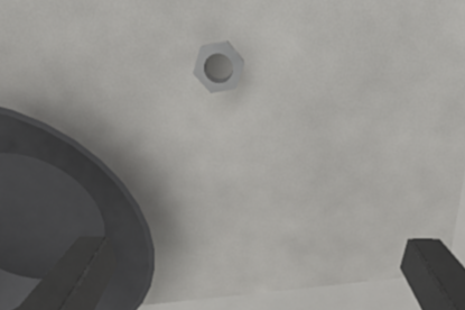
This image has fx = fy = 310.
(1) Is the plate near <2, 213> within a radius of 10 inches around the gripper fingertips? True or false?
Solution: True
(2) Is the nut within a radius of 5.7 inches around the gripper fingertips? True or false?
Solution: True
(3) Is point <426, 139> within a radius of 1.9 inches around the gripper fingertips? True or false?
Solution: False
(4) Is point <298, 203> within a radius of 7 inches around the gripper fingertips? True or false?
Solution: True
